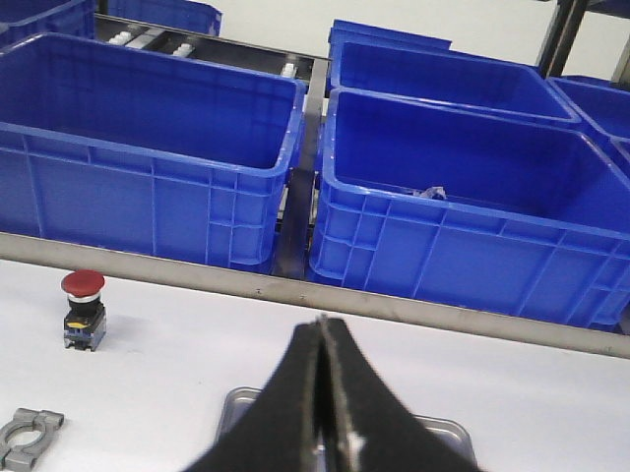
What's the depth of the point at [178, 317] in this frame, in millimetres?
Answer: Its depth is about 560 millimetres.
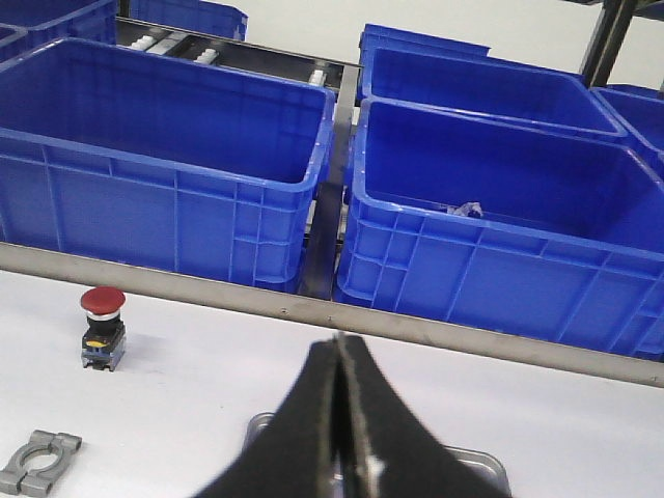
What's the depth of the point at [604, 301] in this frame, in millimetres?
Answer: Its depth is about 576 millimetres.
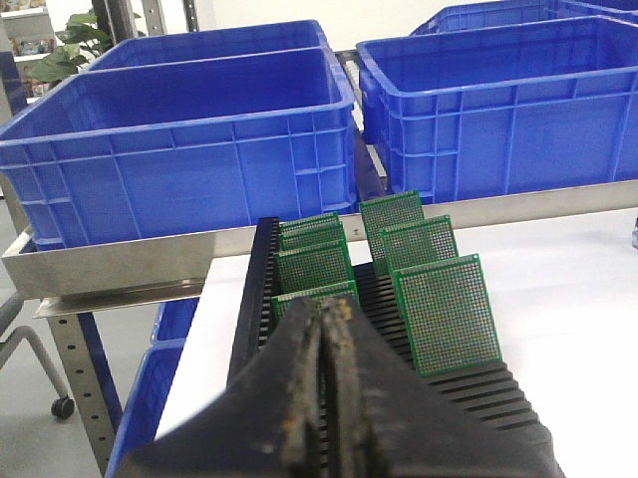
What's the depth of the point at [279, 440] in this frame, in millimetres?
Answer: Its depth is about 61 millimetres.
